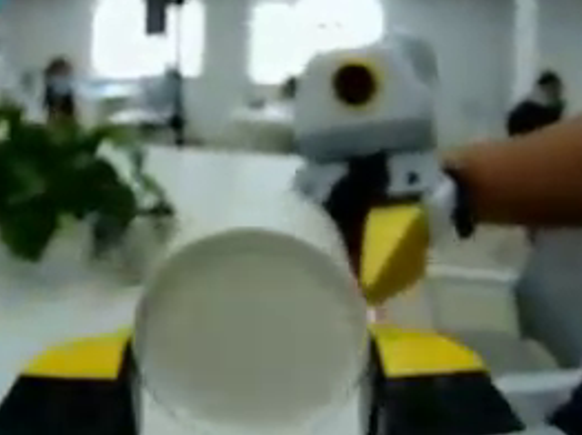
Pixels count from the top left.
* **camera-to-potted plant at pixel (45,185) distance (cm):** 65.8
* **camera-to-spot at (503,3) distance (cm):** 473.9
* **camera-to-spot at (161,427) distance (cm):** 49.1
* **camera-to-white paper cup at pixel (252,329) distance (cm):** 10.3
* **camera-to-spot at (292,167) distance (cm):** 183.4
